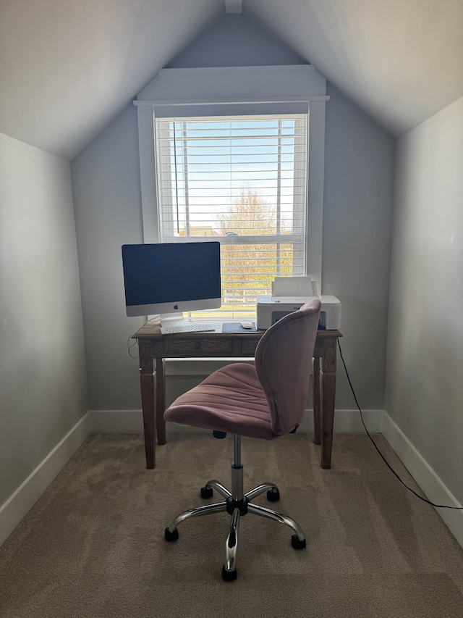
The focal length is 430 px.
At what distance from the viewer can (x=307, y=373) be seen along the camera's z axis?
1.75 m

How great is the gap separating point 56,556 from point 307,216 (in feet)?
7.30

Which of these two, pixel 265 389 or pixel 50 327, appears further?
pixel 50 327

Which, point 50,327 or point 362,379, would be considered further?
point 362,379

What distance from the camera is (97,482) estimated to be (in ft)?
7.65

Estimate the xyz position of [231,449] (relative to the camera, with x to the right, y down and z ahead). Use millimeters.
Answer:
(-2, 870, 2652)

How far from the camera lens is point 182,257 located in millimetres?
2467

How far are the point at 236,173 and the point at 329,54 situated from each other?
822 millimetres

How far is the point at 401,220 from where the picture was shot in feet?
8.34

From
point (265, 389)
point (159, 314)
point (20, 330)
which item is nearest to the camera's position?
point (265, 389)

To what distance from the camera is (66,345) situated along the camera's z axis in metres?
2.61

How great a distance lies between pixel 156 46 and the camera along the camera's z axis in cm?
230

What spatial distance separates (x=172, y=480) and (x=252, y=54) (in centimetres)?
253

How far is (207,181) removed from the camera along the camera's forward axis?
108 inches

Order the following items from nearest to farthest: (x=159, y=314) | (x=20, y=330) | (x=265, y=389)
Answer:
1. (x=265, y=389)
2. (x=20, y=330)
3. (x=159, y=314)

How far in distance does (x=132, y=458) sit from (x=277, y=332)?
5.08 feet

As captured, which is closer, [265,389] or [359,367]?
[265,389]

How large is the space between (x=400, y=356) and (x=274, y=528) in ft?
4.13

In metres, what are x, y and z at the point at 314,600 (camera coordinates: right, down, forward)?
(0.30, 1.06, 1.56)

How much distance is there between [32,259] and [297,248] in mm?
1584

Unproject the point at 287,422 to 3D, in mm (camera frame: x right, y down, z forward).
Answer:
(213, 428, 1624)

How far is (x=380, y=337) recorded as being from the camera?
2807mm

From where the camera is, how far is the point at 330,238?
2.74 m
